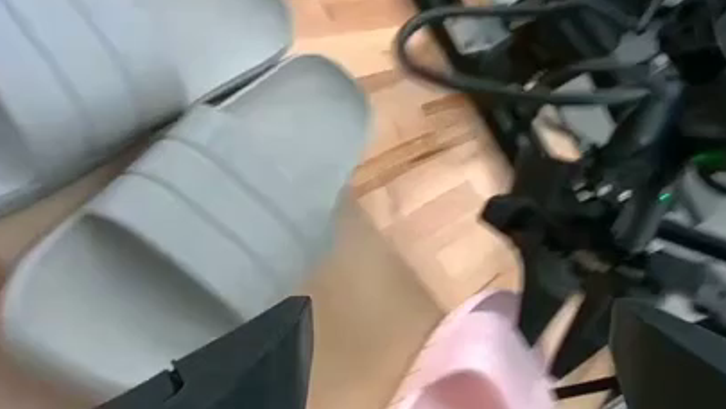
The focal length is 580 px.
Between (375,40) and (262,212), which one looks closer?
(262,212)

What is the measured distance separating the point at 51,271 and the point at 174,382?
0.192m

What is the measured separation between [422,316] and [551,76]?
1.085ft

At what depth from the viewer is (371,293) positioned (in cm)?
38.9

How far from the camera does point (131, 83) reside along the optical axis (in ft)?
0.857

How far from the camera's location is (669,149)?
34.2 cm

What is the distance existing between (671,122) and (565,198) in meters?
0.085

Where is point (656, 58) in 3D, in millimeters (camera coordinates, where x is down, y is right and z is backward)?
(-99, 200, -379)

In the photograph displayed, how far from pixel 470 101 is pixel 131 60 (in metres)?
0.461

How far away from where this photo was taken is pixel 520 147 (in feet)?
2.131

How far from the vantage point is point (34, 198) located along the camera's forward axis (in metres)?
0.260

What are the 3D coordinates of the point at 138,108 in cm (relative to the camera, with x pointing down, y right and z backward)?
(-4.2, -9.7, -26.4)

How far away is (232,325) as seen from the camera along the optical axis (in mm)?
269

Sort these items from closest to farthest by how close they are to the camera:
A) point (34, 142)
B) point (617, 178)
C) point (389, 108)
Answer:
point (34, 142) < point (617, 178) < point (389, 108)

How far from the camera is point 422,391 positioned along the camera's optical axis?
0.366 metres

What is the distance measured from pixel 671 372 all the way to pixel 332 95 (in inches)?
13.13

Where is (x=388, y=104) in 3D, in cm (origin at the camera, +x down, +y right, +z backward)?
(-9.6, 2.6, -56.4)

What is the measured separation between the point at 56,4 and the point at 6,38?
1.07 inches

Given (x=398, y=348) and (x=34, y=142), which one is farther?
(x=398, y=348)

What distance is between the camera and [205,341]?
0.263 metres

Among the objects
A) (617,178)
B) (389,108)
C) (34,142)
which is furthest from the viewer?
(389,108)

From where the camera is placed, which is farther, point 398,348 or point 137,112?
point 398,348

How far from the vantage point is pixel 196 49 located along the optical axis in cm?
33.9
